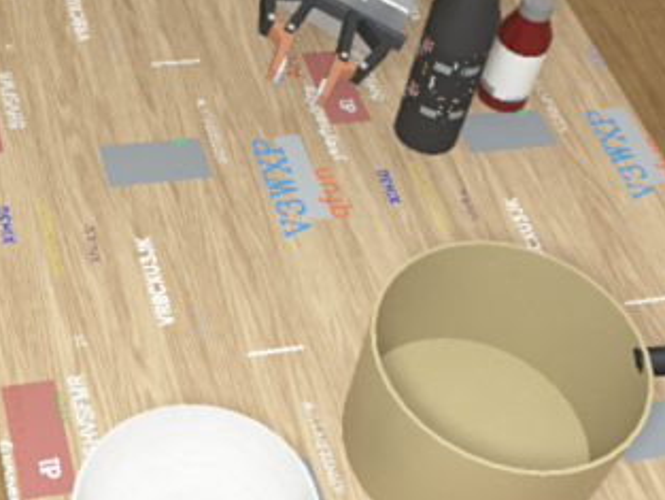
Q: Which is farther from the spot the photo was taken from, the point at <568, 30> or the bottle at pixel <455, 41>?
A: the point at <568, 30>
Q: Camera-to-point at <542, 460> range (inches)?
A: 39.6 inches
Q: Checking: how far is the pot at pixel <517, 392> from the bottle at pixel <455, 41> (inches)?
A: 11.6 inches
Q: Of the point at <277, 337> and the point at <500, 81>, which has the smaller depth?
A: the point at <277, 337>
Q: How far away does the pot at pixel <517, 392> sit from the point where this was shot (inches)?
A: 41.1 inches
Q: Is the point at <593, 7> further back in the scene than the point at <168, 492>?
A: yep
